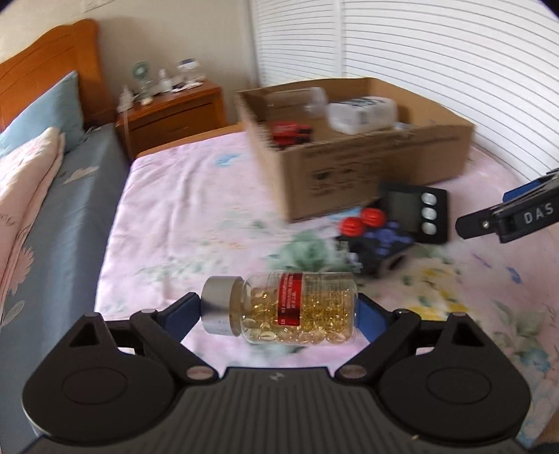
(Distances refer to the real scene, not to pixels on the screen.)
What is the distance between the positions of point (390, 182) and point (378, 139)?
0.178ft

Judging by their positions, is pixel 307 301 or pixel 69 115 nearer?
pixel 307 301

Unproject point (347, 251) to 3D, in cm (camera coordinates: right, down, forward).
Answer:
(5.3, 1.3, 19.3)

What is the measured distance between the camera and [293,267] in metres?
0.207

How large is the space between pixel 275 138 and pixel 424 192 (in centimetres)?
16.6

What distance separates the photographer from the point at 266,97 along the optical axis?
0.352 metres

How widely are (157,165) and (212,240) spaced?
205 mm

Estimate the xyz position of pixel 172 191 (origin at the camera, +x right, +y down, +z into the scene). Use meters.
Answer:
(-0.129, -0.053, 0.303)

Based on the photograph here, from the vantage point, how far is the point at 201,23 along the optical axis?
3.296 ft

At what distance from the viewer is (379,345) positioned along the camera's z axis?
0.071 meters

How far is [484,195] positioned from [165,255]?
0.368 metres

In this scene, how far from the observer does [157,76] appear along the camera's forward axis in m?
1.076

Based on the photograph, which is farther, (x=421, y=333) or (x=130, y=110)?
(x=130, y=110)

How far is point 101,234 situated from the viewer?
0.504 m

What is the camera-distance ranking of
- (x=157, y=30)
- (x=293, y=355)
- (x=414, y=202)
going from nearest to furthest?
(x=293, y=355) → (x=414, y=202) → (x=157, y=30)

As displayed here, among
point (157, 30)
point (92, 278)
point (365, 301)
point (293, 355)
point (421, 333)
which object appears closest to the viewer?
point (421, 333)

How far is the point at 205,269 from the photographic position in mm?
213

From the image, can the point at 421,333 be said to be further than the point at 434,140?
No

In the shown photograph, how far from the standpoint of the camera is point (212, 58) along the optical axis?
1168mm

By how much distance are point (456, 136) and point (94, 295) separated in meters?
0.571

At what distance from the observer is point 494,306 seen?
152 millimetres

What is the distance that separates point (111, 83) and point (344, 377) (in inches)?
58.22

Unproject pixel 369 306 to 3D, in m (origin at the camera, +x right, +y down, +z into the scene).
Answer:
(0.044, 0.034, 0.116)
